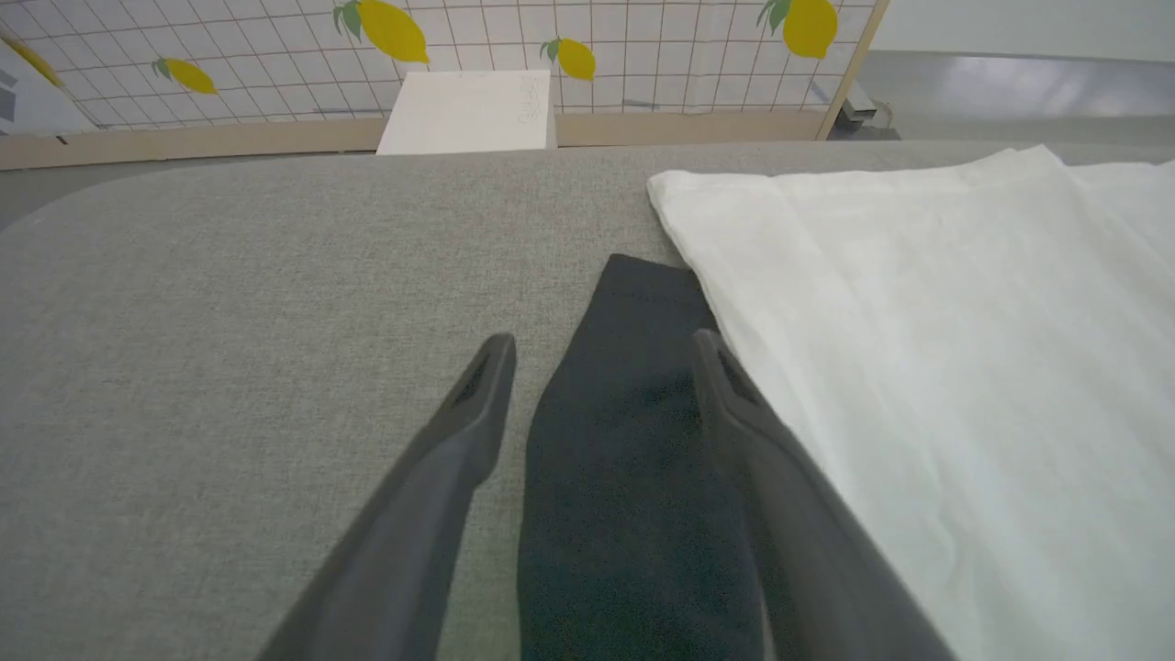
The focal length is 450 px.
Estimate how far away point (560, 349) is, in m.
0.179
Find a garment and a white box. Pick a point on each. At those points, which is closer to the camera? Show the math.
Garment: pixel (638, 584), depth ≈ 12.2 cm
White box: pixel (466, 111), depth ≈ 63.7 cm
Comparison: 12.2 < 63.7
Answer: garment
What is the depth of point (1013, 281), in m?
0.189
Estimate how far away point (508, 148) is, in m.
0.592
